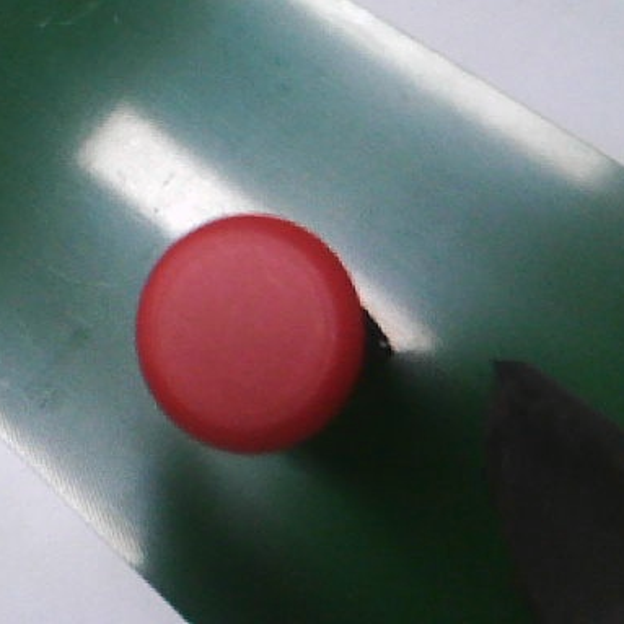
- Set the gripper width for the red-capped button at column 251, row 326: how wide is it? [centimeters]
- 3.4 cm.
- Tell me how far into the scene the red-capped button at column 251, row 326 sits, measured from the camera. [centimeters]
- 11.7 cm.
